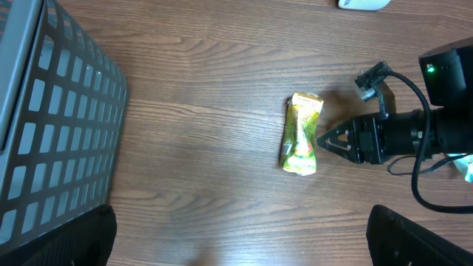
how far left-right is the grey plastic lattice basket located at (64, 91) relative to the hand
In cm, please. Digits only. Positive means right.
-16.7

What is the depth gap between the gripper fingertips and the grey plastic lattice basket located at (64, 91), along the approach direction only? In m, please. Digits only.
0.153

